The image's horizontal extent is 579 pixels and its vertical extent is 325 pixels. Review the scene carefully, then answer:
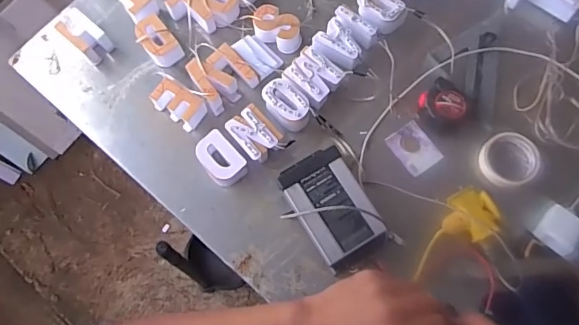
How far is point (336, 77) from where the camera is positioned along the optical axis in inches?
30.80

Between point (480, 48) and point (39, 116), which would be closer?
point (480, 48)

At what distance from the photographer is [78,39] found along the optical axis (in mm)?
824

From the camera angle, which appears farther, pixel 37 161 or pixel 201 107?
pixel 37 161

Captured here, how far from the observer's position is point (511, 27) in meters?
0.835

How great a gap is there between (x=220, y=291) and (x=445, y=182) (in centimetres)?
93.3

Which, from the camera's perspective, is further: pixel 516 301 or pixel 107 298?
pixel 107 298

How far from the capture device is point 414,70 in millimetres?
824

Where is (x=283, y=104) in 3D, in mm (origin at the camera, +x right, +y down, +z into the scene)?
(-10, -97, 773)

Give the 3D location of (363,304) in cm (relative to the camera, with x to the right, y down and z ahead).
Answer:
(5.9, 11.5, 37.0)

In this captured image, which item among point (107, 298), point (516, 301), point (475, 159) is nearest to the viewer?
point (516, 301)

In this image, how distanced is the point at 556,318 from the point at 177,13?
0.801 meters

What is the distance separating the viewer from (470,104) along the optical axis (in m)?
0.798

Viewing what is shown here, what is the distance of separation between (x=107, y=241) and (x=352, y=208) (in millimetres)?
1087

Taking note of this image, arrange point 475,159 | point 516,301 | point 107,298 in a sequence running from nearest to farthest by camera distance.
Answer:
1. point 516,301
2. point 475,159
3. point 107,298

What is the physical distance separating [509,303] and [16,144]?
5.159 ft

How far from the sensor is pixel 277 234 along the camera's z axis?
2.469 feet

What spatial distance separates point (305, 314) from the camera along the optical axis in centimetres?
40.1

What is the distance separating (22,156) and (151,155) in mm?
1018

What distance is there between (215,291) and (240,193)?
742mm

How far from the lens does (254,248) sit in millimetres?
749

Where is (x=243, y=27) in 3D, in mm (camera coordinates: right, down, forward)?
(-88, -256, 871)

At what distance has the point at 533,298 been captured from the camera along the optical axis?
26.68 inches
